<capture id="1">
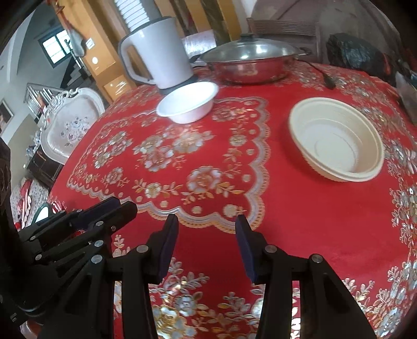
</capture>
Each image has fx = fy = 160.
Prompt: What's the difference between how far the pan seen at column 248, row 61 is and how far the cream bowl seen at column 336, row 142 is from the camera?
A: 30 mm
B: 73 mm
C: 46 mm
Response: B

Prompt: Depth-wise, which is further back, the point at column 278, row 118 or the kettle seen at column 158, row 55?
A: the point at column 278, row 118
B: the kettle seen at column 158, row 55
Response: B

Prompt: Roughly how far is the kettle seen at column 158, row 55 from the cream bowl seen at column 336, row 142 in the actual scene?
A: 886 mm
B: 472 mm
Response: B

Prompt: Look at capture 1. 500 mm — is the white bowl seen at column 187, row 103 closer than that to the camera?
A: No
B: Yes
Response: B

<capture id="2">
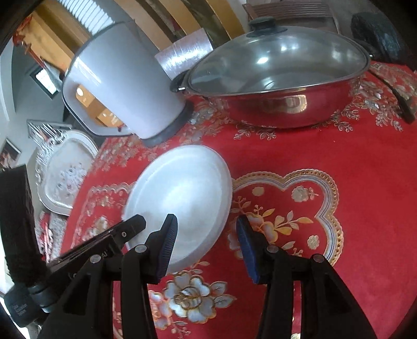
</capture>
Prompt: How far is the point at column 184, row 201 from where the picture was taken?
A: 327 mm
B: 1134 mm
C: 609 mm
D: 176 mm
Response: D

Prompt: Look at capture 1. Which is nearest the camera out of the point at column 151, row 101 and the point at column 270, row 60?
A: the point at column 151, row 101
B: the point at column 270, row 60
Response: B

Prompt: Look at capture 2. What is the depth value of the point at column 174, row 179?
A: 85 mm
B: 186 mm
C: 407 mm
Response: B

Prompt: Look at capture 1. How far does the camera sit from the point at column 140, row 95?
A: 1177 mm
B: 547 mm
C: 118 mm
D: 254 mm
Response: B

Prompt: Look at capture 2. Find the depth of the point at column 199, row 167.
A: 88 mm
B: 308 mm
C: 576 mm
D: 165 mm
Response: D

